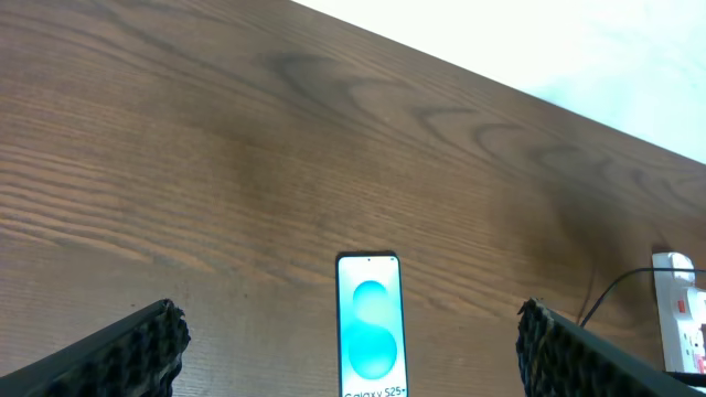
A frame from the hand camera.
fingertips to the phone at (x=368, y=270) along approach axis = 25.2 centimeters
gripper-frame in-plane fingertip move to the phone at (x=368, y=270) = 1.4 centimeters to the right, then 17.4 centimeters down
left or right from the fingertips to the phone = right
